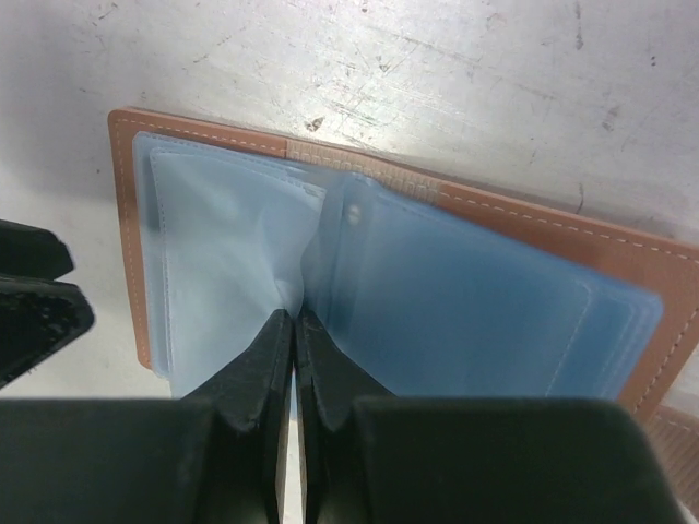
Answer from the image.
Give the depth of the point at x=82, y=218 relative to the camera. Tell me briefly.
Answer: The point at x=82, y=218 lies at roughly 6.6 in from the camera.
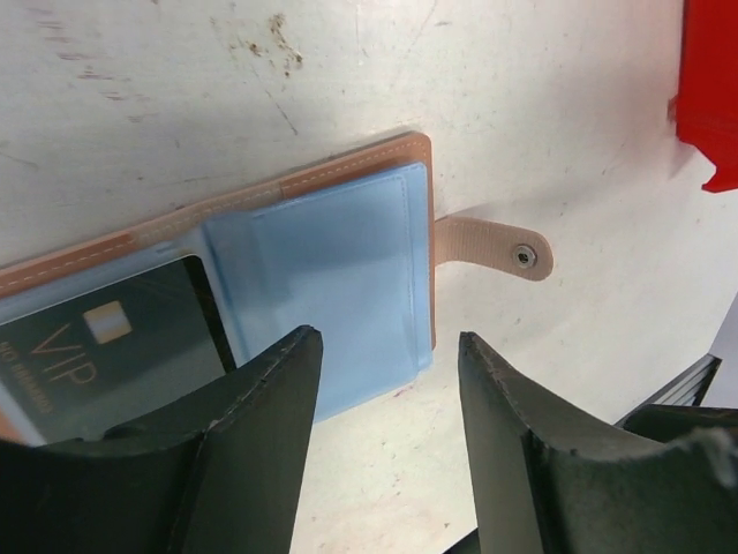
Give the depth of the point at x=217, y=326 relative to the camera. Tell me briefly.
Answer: The point at x=217, y=326 lies at roughly 6.2 in from the camera.
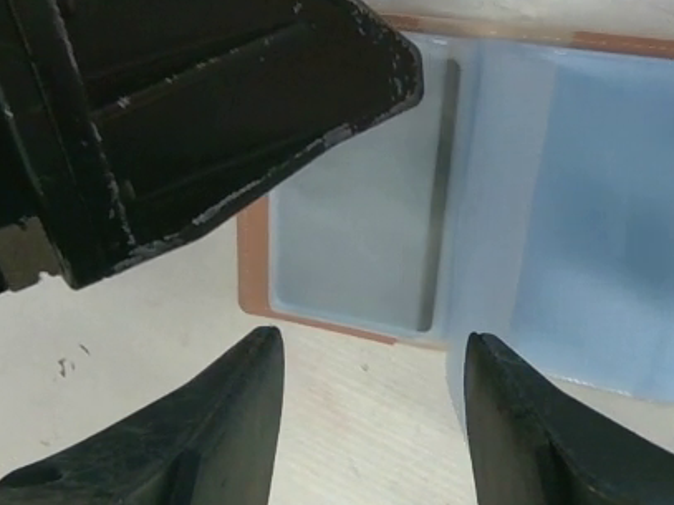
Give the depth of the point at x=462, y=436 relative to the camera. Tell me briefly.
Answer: The point at x=462, y=436 lies at roughly 9.8 in from the camera.
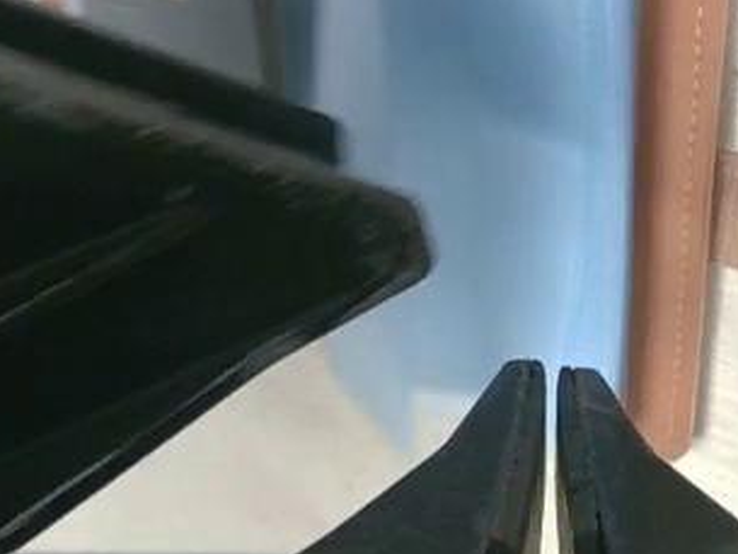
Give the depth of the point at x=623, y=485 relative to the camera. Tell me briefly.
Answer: The point at x=623, y=485 lies at roughly 3.7 in from the camera.
